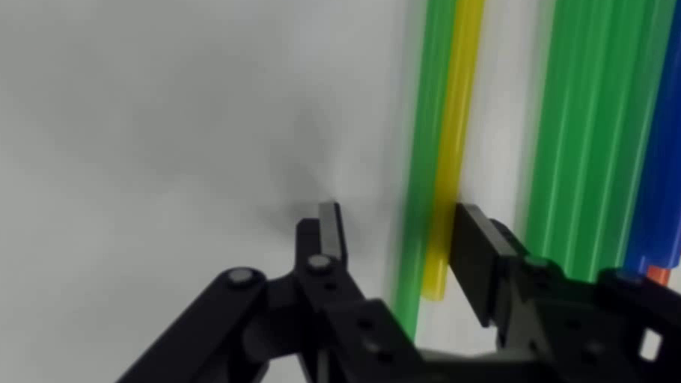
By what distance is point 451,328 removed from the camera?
19.0cm

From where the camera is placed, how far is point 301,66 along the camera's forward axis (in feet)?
0.493

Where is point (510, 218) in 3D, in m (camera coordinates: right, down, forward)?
(0.056, 0.009, 0.175)

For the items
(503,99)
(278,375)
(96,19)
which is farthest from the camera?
(278,375)

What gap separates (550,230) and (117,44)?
0.146 metres

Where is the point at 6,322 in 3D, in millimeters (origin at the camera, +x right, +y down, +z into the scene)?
(-117, 46, 172)

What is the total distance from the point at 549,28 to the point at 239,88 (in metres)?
0.093

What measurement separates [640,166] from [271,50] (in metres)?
0.119

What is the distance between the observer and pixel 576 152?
16.4cm

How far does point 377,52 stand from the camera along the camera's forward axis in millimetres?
151

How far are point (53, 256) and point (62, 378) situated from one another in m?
0.051

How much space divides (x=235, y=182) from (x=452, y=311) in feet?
0.295

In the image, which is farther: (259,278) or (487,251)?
(487,251)

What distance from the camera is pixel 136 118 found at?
0.151 m

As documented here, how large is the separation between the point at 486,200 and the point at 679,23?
0.072 metres

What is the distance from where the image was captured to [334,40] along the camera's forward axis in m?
0.148

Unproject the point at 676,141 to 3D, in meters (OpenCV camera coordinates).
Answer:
(0.100, -0.015, 0.162)

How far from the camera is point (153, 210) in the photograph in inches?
6.39

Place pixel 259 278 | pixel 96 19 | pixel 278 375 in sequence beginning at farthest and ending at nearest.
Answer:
1. pixel 278 375
2. pixel 96 19
3. pixel 259 278

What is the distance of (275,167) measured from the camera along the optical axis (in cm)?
16.1

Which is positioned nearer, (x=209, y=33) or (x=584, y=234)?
(x=209, y=33)

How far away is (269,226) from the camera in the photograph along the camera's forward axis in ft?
0.552
